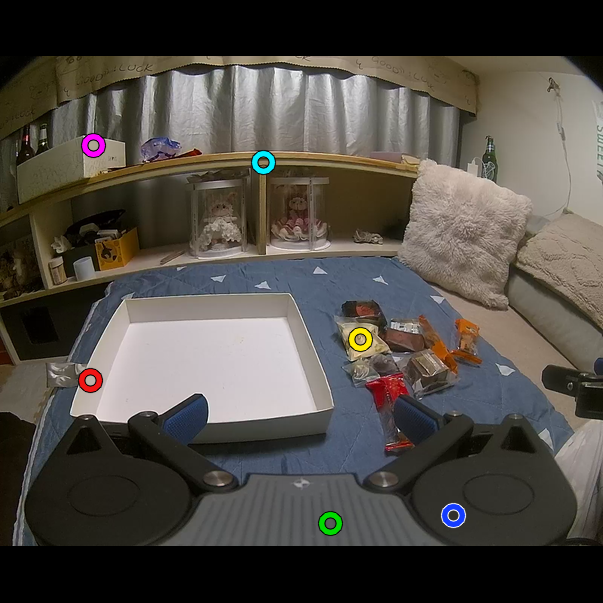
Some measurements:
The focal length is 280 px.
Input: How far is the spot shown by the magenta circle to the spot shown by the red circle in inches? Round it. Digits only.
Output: 24
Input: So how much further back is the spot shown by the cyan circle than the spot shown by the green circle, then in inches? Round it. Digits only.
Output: 22
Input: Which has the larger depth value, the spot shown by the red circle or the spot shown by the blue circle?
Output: spot shown by the red circle
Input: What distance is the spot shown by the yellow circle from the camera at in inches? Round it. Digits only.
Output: 18
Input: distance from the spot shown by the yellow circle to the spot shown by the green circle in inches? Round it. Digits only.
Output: 17
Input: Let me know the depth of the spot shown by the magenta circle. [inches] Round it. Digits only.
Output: 18
